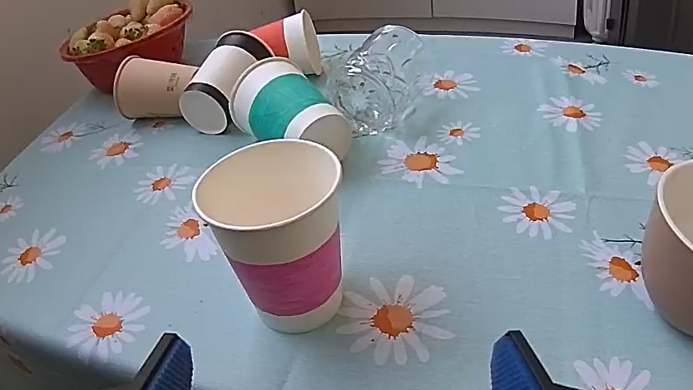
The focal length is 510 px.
The maximum extent of the pink-banded cup at (x=280, y=234) is roughly 10.5 centimeters.
Of the daisy tablecloth at (x=510, y=177) and the red cup at (x=289, y=40), the camera is farther from the red cup.
From the image, the width of the pink-banded cup at (x=280, y=234) is estimated at 6.3 centimeters.
The camera is separated from the green-banded cup at (x=284, y=101) by 39.2 centimeters.
In this image, the depth of the black-banded cup at (x=215, y=85) is roughly 45.5 centimeters.
Checking the tan cup at (x=151, y=87) against the pink-banded cup at (x=280, y=234), the one with less depth is the pink-banded cup.
